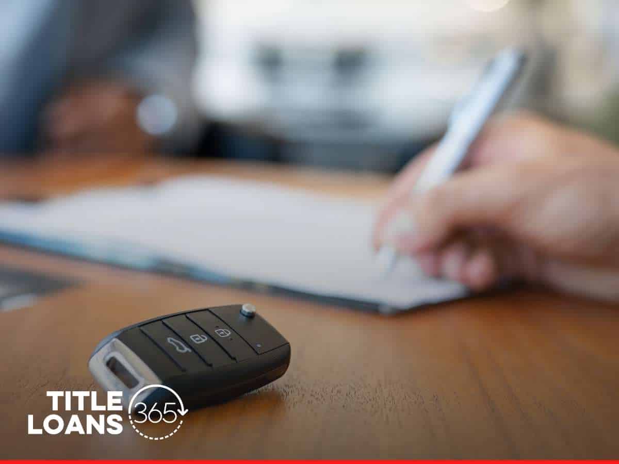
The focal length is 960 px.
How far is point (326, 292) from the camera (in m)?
0.418
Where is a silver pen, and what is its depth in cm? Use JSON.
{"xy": [458, 138], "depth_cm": 49.7}
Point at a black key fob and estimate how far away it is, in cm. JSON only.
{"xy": [192, 355], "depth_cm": 31.1}
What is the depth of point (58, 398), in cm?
31.3
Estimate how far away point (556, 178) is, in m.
0.448
